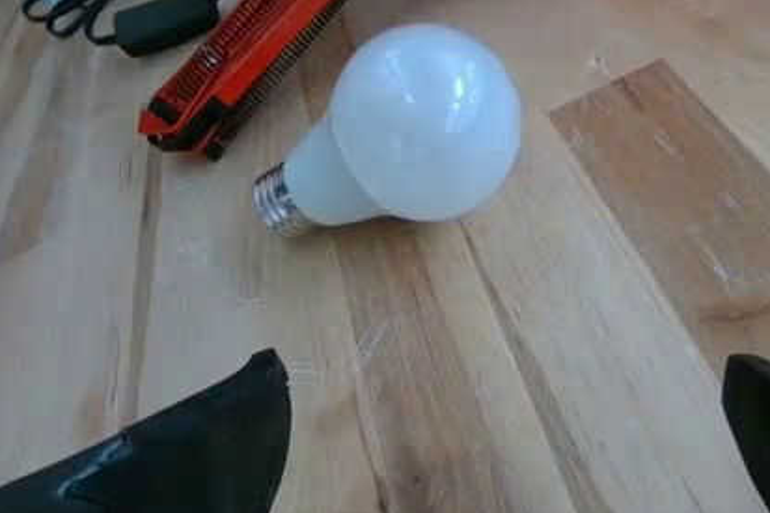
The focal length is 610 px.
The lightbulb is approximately 5.0 cm in width.
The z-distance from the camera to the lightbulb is 16.4 cm.
